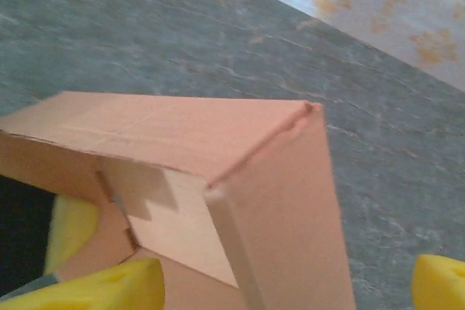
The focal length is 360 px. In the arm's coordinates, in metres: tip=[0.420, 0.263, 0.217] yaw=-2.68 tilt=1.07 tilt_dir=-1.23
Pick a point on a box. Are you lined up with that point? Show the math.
Box: pixel (282, 232)
Where the gripper would land if lowered straight down: (287, 272)
Gap right in the picture ≈ -0.004 m
Gap up in the picture ≈ 0.006 m
Picture right, in the arm's axes = (cos(yaw), sin(yaw)) = (cos(-2.68), sin(-2.68)) = (-0.895, -0.445)
Picture up, in the arm's axes = (-sin(yaw), cos(yaw)) = (0.445, -0.895)
Move = gap right · picture right + gap up · picture up = -0.004 · (-0.895, -0.445) + 0.006 · (0.445, -0.895) = (0.006, -0.004) m
Goal = tip + move = (0.420, 0.263) + (0.006, -0.004) = (0.426, 0.259) m
Length of the move = √(0.006² + (-0.004)²) = 0.007 m
Lined up (within 0.02 m)? 0.007 < 0.02, so yes
